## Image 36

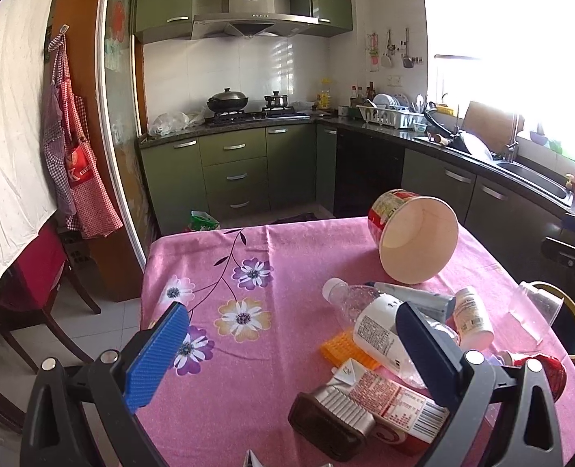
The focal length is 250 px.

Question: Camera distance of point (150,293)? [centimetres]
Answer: 35.0 centimeters

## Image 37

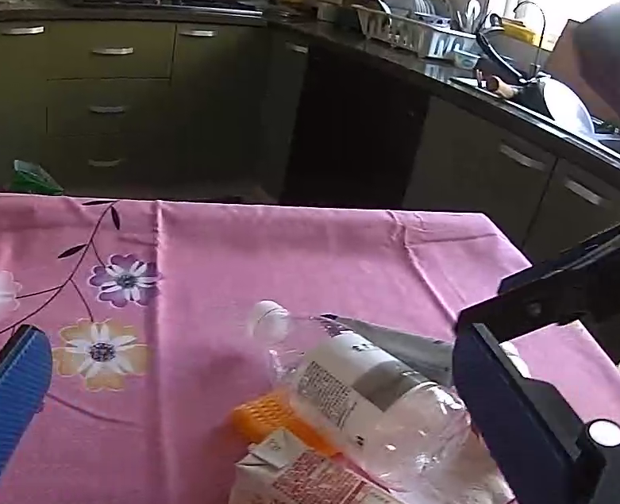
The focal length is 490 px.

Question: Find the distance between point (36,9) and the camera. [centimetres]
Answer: 129.9 centimeters

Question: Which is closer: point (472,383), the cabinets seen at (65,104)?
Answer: Point (472,383)

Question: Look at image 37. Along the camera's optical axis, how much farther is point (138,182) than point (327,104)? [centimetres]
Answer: 25.6 centimeters

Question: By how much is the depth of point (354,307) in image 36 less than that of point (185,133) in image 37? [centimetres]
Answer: 159.7 centimeters

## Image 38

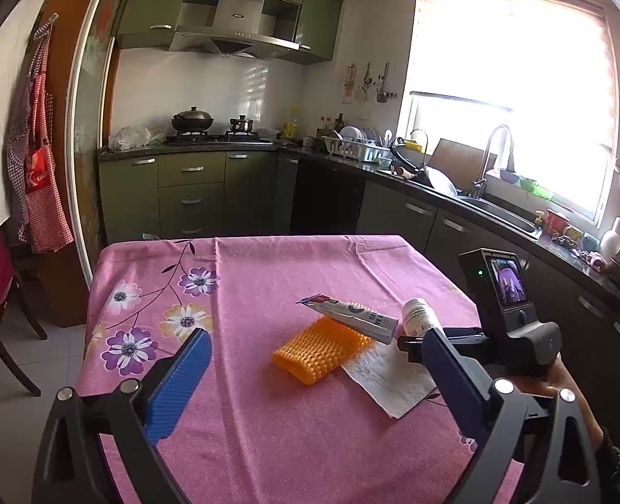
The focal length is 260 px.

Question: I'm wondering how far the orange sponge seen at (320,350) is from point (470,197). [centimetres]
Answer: 121.8 centimeters

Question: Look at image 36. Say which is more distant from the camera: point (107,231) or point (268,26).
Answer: Point (268,26)

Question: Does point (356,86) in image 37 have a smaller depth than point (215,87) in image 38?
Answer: Yep

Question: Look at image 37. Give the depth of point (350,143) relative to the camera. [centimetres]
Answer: 151.7 centimeters

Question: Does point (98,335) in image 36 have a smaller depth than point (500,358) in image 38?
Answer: Nope

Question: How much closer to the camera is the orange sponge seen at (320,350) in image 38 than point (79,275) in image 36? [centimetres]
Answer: 116.0 centimeters

